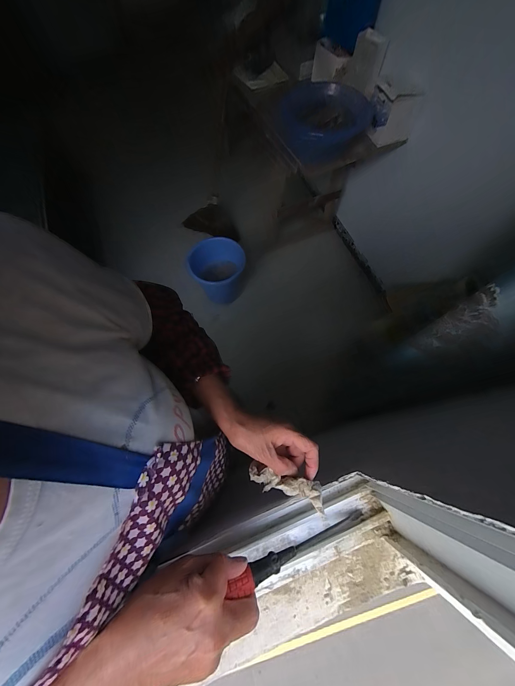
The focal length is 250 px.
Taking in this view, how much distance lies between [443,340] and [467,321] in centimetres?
7.8

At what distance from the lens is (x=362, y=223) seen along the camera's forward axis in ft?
4.785

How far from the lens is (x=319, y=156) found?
3.257 feet

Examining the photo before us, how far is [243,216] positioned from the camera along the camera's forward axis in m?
1.559

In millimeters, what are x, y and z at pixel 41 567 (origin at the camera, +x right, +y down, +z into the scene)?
(-132, 137, 149)

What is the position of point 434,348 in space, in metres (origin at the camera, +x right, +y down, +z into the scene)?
(0.391, 0.012, 0.542)

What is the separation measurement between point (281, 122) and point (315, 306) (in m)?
0.979

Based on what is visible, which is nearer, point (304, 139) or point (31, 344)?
point (31, 344)

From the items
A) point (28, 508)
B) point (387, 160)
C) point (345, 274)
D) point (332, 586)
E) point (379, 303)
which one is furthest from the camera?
point (345, 274)

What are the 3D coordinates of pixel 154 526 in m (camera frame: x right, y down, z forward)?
(-0.090, 0.161, 0.215)

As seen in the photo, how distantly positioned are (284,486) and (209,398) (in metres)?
0.142

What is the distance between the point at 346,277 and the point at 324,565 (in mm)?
1559

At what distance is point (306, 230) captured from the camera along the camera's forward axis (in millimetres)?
1589

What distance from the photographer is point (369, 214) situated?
4.604 ft

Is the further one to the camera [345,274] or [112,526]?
[345,274]

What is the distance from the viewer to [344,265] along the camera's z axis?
1.631 meters

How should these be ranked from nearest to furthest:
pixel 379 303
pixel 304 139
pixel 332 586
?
pixel 332 586, pixel 304 139, pixel 379 303

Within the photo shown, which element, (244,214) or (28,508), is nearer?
(28,508)

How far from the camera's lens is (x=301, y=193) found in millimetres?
1224

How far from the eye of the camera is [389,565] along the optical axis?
0.973 feet

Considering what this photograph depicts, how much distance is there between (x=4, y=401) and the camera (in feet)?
0.452

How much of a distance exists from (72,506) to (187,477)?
10.5 centimetres

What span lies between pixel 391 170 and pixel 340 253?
494 mm
